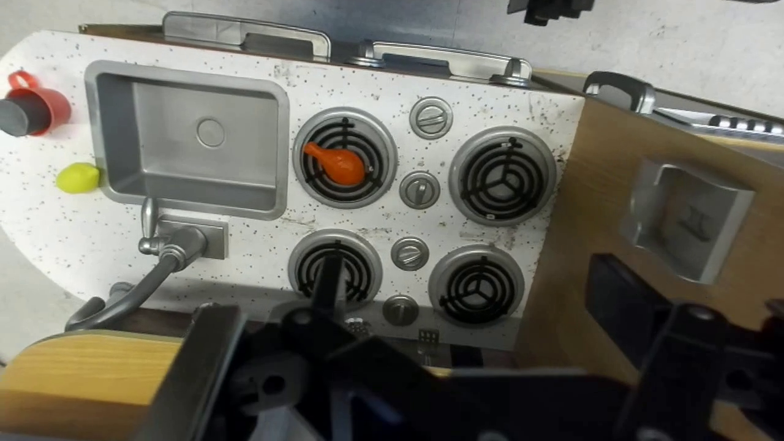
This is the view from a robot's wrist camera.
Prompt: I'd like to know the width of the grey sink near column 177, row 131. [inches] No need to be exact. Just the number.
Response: 10

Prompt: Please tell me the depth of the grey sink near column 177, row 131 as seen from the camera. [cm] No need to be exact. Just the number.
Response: 64

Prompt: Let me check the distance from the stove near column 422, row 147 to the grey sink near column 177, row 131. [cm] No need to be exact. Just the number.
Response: 35

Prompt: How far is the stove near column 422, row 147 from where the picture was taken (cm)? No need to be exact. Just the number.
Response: 56

